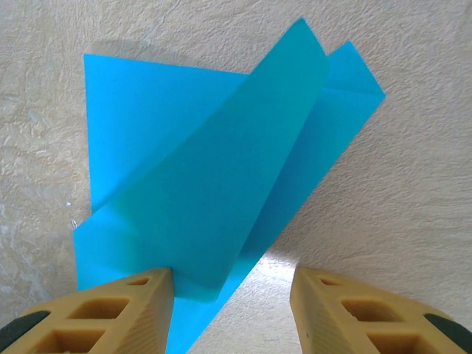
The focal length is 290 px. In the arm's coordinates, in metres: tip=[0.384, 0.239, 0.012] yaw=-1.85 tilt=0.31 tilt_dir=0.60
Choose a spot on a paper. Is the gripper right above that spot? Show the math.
Paper: at (146, 107)
Spot straight below the gripper: (236, 279)
Error right in the image ≈ -0.027 m
Error up in the image ≈ 0.055 m
Image right, in the arm's axes = (cos(yaw), sin(yaw)) = (cos(-1.85), sin(-1.85)) = (-0.276, -0.961)
Image up, in the arm's axes = (-sin(yaw), cos(yaw)) = (0.961, -0.276)
Move = error right * image right + error up * image up = -0.027 * (-0.276, -0.961) + 0.055 * (0.961, -0.276) = (0.060, 0.011) m
New position = tip + move = (0.384, 0.239) + (0.060, 0.011) = (0.444, 0.250) m
Distance to move = sqrt(0.060^2 + 0.011^2) = 0.061 m
Lined up (within 0.02 m)? 0.061 >= 0.02, so no
